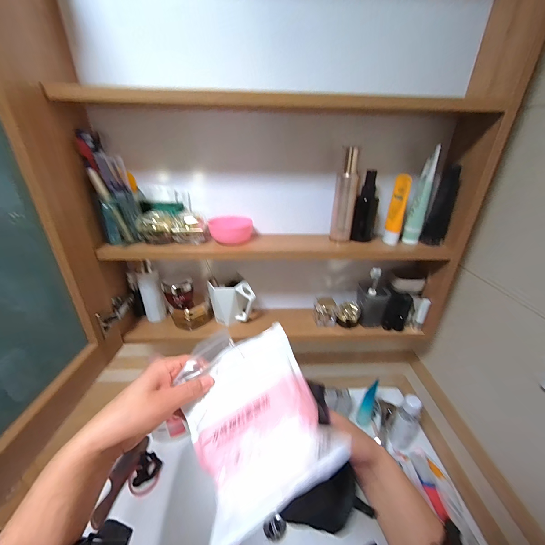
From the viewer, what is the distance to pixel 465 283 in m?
0.578

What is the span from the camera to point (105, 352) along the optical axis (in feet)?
1.595

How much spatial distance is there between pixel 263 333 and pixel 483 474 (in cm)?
60.2

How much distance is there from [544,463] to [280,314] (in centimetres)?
51.3

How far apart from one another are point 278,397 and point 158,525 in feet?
1.909

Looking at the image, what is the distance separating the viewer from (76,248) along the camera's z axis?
0.408 meters

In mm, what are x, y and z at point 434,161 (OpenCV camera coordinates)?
(283, -193, 447)

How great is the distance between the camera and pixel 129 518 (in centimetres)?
55.3

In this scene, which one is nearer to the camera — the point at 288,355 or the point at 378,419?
the point at 288,355

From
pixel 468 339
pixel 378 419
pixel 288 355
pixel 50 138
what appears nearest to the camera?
pixel 288 355

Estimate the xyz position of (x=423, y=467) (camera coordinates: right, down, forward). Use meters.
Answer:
(0.359, 0.462, 0.607)

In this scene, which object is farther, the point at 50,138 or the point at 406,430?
the point at 406,430

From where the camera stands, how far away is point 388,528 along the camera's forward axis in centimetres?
30.9

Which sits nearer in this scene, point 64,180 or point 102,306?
point 64,180

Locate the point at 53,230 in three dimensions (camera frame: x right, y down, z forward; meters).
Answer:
(-0.317, -0.060, 0.371)

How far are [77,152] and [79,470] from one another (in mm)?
441

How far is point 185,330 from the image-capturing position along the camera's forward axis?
56.5 centimetres

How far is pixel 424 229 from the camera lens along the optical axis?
51.4 cm

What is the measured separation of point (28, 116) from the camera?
0.328 meters

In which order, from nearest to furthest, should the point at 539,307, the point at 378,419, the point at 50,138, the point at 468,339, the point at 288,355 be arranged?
the point at 288,355
the point at 50,138
the point at 539,307
the point at 468,339
the point at 378,419

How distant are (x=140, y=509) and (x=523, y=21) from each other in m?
1.106

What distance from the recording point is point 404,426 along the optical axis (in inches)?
26.57

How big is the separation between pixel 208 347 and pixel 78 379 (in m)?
0.292
